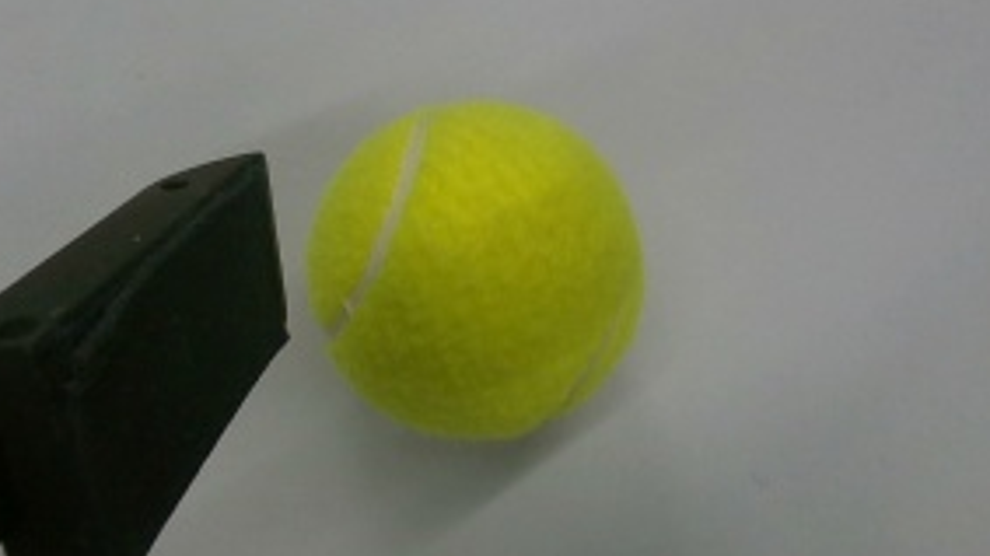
Operator: Estimate the tennis ball's real width, not how big it looks in the image. Roughly is fine.
Robot: approximately 0.06 metres
Operator: i need the depth for the tennis ball
Roughly is fine.
Robot: approximately 0.13 metres
